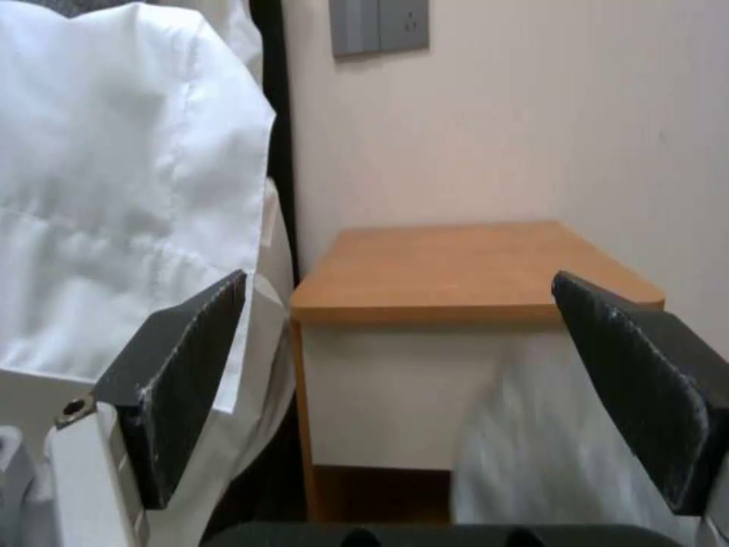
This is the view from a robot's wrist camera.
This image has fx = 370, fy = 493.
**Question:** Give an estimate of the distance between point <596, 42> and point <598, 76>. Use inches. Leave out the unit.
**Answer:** 1.6

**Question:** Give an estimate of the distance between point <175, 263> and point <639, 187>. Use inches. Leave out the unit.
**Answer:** 29.4

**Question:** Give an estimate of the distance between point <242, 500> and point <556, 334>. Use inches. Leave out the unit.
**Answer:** 14.4

